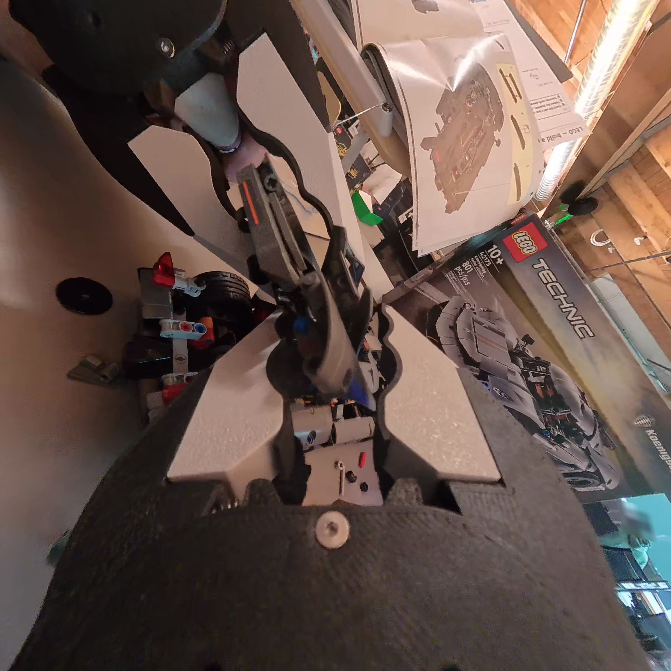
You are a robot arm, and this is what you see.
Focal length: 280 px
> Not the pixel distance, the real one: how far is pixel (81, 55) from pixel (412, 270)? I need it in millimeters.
1193
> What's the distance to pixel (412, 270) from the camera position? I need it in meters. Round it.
1.20
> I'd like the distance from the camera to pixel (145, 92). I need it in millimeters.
111
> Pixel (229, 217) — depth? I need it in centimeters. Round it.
13
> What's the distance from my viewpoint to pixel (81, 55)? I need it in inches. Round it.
4
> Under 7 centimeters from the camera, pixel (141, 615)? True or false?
true
